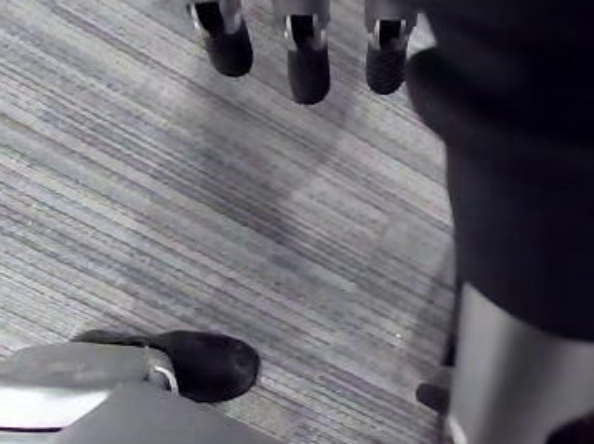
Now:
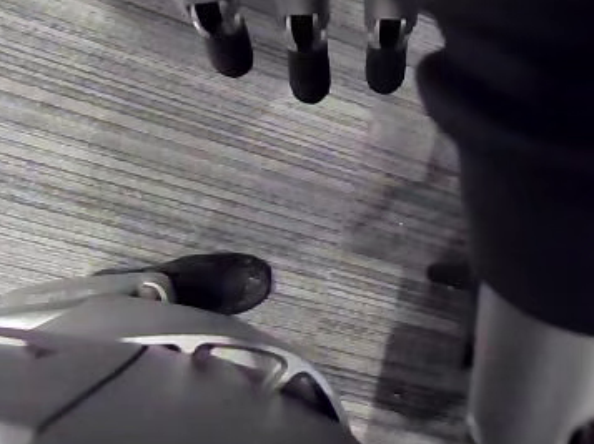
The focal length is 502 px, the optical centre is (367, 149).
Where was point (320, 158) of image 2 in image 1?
[330, 254]
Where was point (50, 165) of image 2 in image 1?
[71, 215]
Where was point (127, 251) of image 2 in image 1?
[122, 316]
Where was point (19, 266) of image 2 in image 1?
[12, 312]
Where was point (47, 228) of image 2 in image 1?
[50, 278]
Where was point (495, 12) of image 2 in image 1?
on the gripper
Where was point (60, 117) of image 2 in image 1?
[93, 169]
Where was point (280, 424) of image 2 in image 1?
out of view
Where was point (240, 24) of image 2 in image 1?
on the gripper
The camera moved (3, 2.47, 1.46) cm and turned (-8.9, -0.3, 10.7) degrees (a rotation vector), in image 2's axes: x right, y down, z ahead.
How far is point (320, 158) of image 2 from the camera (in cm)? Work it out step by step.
Match in image 1: (330, 254)
Lens distortion: small
Without the rotation = (330, 254) rotated by (8.9, 0.3, -10.7) degrees = (346, 180)
Disparity in x = 346 − 320 = 26 px
Pixels from centre = 346 − 367 = -21 px
Depth = (focal length × move right − pixels from centre × move ahead) ÷ disparity = (502 × 3 − (-21) × 1.46) ÷ 26 = (1506 − (-30.66)) ÷ 26 = 1536.66 ÷ 26 = 59.1 cm
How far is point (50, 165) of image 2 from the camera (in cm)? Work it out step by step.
Match in image 1: (71, 215)
Lens distortion: small
Without the rotation = (71, 215) rotated by (8.9, 0.3, -10.7) degrees = (89, 189)
Disparity in x = 89 − 50 = 39 px
Pixels from centre = 89 − 367 = -278 px
Depth = (focal length × move right − pixels from centre × move ahead) ÷ disparity = (502 × 3 − (-278) × 1.46) ÷ 39 = (1506 − (-405.88)) ÷ 39 = 1911.88 ÷ 39 = 49.0 cm
